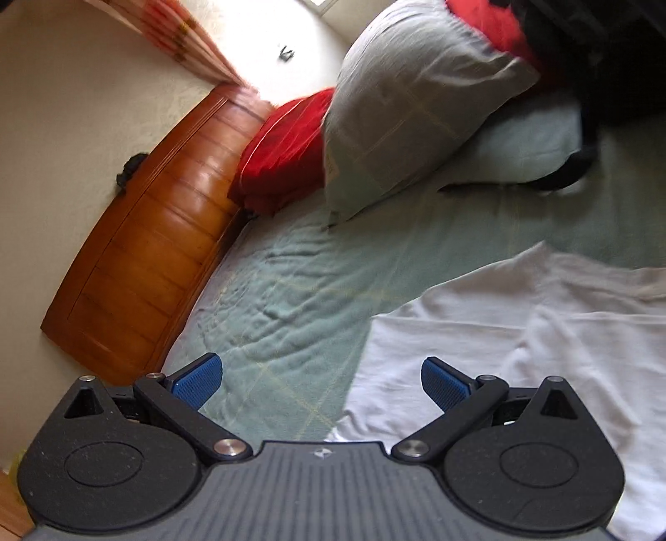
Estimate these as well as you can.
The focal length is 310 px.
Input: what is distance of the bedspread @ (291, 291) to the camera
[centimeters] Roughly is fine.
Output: roughly 56 cm
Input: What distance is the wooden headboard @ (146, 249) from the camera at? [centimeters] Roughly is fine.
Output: roughly 111 cm
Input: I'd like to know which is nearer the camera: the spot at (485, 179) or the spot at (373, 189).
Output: the spot at (485, 179)
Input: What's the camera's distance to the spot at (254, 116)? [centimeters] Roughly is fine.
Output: roughly 136 cm
